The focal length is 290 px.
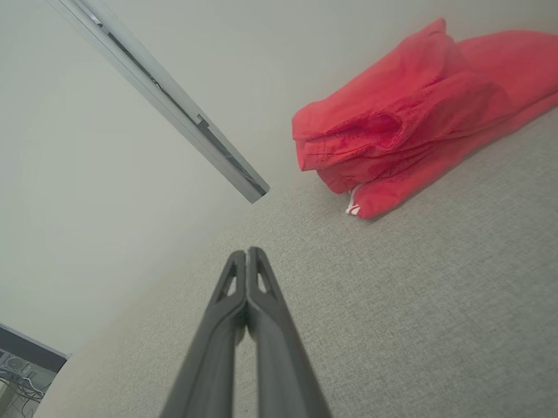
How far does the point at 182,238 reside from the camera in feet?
2.679

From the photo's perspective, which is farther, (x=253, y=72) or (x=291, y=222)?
(x=253, y=72)

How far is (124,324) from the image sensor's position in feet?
1.530

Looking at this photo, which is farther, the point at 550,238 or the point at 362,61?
the point at 362,61

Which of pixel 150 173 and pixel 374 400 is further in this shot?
pixel 150 173

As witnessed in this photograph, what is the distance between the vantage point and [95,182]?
27.68 inches

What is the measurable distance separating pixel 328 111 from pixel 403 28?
526mm

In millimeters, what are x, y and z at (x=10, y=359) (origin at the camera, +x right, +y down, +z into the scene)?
(-1308, 730, 1166)

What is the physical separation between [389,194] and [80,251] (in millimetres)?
874

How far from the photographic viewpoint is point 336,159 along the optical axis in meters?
0.255

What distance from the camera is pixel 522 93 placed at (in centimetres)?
23.9

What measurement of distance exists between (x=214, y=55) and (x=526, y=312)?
0.669m

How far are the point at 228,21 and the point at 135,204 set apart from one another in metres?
0.490

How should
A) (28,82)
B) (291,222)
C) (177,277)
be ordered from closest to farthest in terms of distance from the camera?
1. (291,222)
2. (177,277)
3. (28,82)

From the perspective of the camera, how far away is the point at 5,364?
1.143 meters

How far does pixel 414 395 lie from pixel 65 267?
979mm

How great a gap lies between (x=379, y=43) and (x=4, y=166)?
0.938 m

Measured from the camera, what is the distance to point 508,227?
187 millimetres

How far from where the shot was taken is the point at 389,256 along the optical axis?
0.222 meters

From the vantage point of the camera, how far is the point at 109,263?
0.816 meters

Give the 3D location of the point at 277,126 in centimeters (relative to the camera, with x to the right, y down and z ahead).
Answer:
(-0.6, -20.0, 72.3)

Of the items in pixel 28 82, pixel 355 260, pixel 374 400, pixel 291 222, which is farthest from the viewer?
pixel 28 82

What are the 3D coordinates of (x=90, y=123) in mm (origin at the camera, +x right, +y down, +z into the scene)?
(-445, -205, 642)
